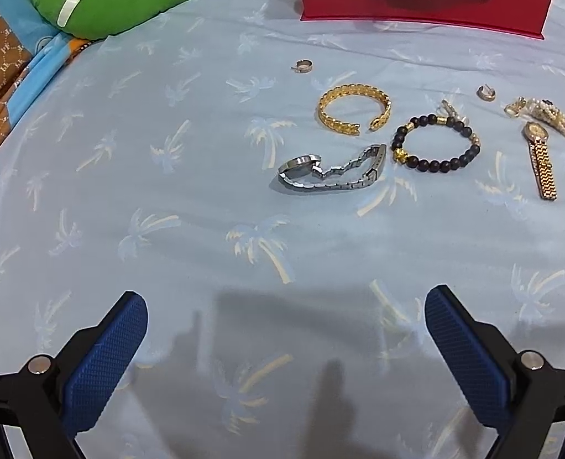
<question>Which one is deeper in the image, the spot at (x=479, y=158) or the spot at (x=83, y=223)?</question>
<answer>Measured from the camera, the farther of the spot at (x=83, y=223) and the spot at (x=479, y=158) is the spot at (x=83, y=223).</answer>
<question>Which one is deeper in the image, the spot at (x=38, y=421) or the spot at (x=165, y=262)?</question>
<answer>Measured from the camera, the farther of the spot at (x=165, y=262) and the spot at (x=38, y=421) is the spot at (x=165, y=262).</answer>
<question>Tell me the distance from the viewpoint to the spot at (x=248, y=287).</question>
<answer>Measured from the camera, the spot at (x=248, y=287) is 201 mm away.</answer>
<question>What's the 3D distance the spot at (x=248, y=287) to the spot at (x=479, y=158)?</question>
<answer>Measured in 3D, the distance from the spot at (x=248, y=287) to the spot at (x=479, y=158) is 186 mm.</answer>
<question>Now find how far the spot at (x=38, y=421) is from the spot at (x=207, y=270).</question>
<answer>From the spot at (x=207, y=270) to the spot at (x=38, y=421) it is 164 mm.</answer>
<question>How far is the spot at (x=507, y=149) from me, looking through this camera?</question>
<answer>Looking through the camera, the spot at (x=507, y=149) is about 218 mm away.</answer>
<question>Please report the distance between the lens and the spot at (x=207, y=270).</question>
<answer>From the lens, the spot at (x=207, y=270) is about 211 mm away.</answer>
